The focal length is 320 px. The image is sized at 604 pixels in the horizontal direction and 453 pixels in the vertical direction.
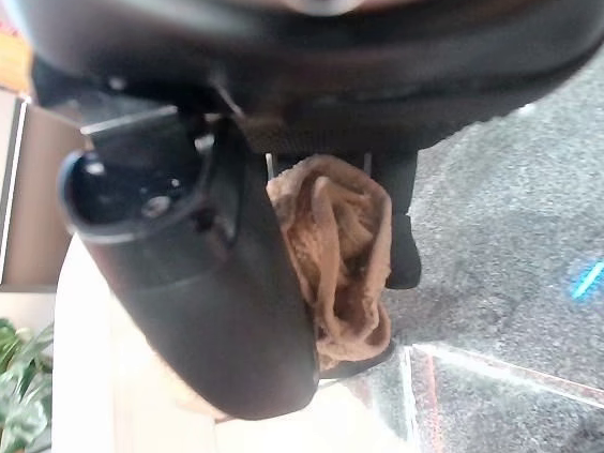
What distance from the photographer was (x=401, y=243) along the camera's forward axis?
104 millimetres

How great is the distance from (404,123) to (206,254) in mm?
48

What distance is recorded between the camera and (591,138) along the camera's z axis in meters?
0.382

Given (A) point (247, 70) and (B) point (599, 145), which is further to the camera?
(B) point (599, 145)

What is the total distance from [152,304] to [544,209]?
49.2cm

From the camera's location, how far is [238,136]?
0.231ft

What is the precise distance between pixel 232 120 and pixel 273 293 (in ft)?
0.130

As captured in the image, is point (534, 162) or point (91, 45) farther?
point (534, 162)

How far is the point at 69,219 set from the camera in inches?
2.33

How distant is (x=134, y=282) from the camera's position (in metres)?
0.062

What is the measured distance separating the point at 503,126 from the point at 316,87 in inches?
19.34

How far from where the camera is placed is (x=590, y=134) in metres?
0.383

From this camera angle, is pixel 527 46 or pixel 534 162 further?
pixel 534 162

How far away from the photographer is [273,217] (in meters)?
0.079

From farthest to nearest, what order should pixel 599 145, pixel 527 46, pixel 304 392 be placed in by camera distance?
1. pixel 599 145
2. pixel 304 392
3. pixel 527 46

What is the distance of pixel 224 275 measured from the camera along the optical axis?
0.067 metres

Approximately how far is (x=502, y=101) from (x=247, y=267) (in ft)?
0.196

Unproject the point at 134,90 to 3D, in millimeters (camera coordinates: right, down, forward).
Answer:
(-29, -23, 58)

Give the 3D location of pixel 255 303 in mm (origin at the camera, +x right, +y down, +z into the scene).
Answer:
(-11, 18, 74)

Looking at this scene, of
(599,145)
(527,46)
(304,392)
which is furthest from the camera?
(599,145)

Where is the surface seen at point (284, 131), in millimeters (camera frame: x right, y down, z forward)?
(-4, -21, 75)

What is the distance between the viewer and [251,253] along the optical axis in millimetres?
70
